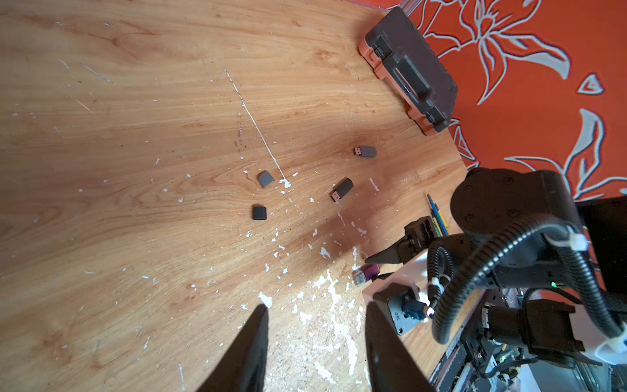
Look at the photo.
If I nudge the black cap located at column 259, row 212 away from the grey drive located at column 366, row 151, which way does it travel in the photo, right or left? left
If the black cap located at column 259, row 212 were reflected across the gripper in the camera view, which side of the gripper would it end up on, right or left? right
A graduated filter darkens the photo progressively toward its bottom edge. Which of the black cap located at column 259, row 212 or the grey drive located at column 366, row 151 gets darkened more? the black cap
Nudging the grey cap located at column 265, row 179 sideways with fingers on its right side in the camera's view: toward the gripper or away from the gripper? away from the gripper
